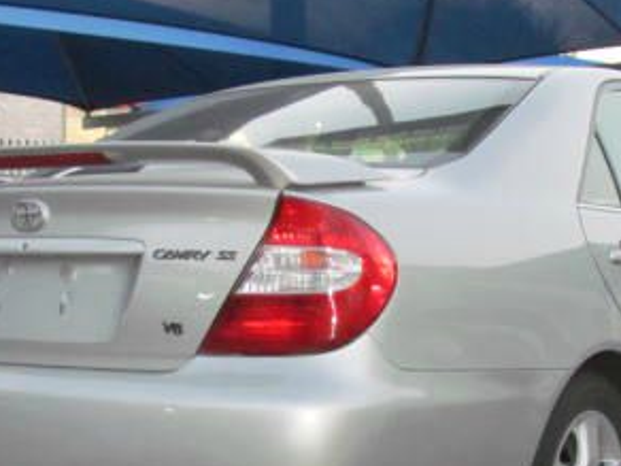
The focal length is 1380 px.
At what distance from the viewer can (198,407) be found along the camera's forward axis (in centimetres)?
298

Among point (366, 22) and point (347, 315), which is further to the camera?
point (366, 22)

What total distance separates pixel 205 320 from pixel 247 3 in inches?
489

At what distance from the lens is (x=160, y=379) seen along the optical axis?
3.08m

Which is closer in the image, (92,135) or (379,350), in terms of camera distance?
(379,350)

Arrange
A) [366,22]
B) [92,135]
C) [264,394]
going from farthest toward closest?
1. [92,135]
2. [366,22]
3. [264,394]

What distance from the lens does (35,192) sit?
11.1 feet

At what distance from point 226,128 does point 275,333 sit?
1.35 meters

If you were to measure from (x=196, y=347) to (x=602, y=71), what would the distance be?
177cm

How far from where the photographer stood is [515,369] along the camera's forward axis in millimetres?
3279

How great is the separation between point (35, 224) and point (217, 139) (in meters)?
0.91

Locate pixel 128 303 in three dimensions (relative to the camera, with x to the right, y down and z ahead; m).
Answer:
(-0.41, 0.16, 3.17)

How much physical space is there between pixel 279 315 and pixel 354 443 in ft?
1.06

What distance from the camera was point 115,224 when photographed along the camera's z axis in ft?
10.6

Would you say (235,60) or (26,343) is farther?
(235,60)

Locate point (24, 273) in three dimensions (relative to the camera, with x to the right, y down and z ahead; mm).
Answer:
(-689, 98, 3363)

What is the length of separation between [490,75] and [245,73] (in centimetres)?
1446

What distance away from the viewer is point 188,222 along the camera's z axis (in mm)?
3133

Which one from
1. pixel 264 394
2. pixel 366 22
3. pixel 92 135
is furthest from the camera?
pixel 92 135

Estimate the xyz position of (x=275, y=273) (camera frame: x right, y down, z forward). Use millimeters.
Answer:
(-77, 89, 3045)

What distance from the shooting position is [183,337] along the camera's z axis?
3.09 metres

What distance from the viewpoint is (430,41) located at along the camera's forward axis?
54.6 ft

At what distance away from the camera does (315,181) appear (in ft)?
10.3
